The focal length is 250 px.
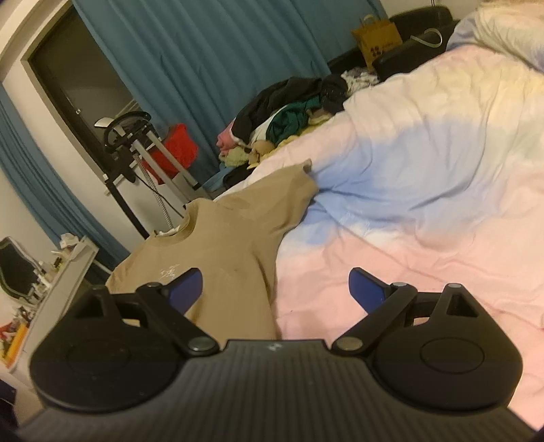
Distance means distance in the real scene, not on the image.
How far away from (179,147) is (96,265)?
1.230 m

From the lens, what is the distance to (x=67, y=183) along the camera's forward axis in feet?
4.693

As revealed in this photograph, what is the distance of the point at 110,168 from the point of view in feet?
5.190

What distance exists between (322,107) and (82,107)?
1.703 m

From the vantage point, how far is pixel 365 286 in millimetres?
105

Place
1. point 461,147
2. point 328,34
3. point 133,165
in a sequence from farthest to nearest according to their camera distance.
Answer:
point 133,165, point 328,34, point 461,147

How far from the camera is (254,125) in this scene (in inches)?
44.55

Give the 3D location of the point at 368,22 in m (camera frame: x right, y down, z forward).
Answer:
(0.627, -1.279, 1.271)

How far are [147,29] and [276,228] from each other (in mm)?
1525

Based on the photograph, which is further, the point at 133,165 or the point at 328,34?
the point at 133,165

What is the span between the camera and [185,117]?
1.372 metres

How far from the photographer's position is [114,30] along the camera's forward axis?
100.1cm

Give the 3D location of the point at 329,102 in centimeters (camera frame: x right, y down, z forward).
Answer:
(24.6, -50.0, 106.3)

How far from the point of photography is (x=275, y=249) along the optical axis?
372 millimetres

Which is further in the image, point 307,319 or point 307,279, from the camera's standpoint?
point 307,279

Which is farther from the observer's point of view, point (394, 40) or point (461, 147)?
point (394, 40)

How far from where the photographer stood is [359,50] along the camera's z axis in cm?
136.0

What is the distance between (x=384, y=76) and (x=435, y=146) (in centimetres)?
74.2

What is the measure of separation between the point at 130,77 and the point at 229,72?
23.87 inches

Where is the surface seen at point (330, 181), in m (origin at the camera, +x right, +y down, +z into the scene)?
(0.092, -0.052, 0.417)

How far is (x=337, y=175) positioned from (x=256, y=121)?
81.1 centimetres

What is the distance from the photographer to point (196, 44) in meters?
1.206

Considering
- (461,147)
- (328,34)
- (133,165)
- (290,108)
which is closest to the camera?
(461,147)
